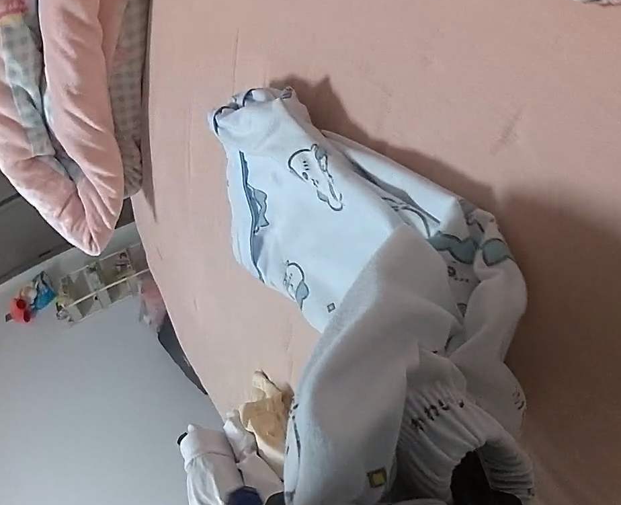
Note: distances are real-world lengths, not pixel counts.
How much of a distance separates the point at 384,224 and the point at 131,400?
2351 mm

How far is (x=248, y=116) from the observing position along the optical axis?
21.9 centimetres

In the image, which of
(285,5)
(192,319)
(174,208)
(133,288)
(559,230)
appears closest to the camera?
(559,230)

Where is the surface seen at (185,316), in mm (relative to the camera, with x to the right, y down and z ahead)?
(-308, 142, 979)

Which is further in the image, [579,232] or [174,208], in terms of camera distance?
[174,208]

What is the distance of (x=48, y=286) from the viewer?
239.9 cm

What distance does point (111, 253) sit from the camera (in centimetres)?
259.2

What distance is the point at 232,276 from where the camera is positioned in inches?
19.23

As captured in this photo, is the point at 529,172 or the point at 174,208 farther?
the point at 174,208

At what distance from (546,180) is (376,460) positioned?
97mm

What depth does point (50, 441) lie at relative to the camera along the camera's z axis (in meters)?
1.87

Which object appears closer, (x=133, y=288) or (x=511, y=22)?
(x=511, y=22)

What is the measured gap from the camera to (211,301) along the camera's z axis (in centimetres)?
65.1

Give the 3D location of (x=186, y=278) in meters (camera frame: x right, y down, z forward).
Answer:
(-0.247, 0.042, 0.802)

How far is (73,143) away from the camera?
0.67 metres

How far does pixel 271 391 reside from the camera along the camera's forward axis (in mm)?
468

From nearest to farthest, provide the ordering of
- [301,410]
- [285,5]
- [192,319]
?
[301,410]
[285,5]
[192,319]

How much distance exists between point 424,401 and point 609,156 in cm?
8.7

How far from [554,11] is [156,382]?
7.997ft

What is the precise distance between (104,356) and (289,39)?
8.093ft

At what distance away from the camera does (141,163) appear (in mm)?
936

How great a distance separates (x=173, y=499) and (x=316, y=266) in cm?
211.8

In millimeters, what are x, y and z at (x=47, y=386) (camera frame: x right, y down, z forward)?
(-1647, 669, 2067)
